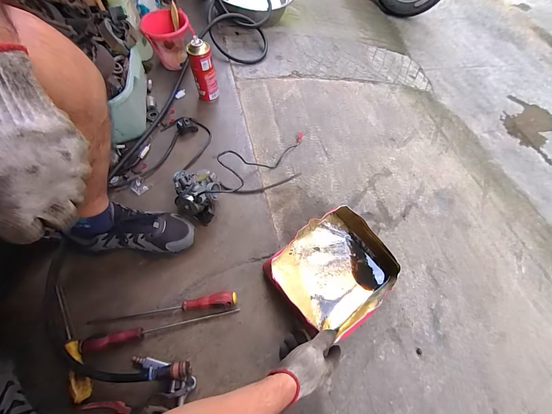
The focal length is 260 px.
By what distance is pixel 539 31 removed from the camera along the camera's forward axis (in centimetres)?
168.0

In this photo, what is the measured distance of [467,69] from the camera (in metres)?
1.424

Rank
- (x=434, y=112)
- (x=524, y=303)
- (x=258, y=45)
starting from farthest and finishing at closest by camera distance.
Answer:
(x=434, y=112) > (x=258, y=45) > (x=524, y=303)

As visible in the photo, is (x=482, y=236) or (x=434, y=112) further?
(x=434, y=112)

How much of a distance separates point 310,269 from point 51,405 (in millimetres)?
570

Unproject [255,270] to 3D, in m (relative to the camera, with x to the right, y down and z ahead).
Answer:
(-0.049, 0.150, 0.605)

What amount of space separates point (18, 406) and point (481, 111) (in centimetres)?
184.4

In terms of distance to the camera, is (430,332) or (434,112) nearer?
(430,332)

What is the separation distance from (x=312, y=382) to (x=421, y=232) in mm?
530

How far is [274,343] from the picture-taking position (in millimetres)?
537

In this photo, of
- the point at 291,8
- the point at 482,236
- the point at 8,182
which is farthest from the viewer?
the point at 291,8

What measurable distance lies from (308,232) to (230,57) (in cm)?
76.1

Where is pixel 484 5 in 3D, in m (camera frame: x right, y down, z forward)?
(1.479, -1.428, 1.812)

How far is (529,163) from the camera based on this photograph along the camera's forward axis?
1.127m

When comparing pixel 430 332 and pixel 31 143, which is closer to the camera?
pixel 31 143

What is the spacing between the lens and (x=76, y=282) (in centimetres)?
59.7

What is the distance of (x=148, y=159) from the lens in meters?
0.743

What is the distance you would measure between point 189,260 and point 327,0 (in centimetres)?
169.0

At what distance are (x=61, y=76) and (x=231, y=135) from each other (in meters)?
0.566

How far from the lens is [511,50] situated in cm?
155.3

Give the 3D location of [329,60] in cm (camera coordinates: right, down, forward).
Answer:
(22.8, -62.5, 109.3)

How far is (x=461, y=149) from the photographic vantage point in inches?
41.19

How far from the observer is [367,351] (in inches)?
22.14
